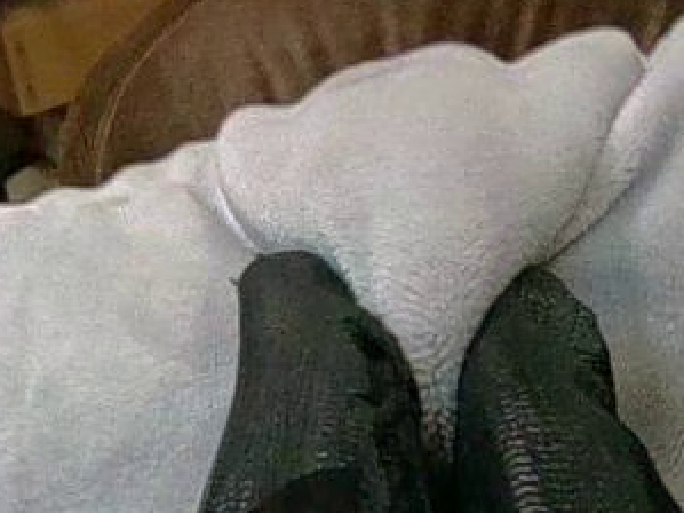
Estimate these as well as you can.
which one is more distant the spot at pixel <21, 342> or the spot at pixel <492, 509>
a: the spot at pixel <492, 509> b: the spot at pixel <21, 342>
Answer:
b
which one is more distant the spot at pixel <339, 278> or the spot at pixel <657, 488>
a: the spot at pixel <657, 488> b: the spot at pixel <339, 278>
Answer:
b
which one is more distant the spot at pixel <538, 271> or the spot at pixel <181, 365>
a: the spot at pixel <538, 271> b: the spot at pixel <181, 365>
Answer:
b
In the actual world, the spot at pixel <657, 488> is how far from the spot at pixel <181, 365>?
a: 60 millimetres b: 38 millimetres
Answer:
a
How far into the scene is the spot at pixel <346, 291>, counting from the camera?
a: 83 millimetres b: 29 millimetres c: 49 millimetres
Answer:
a
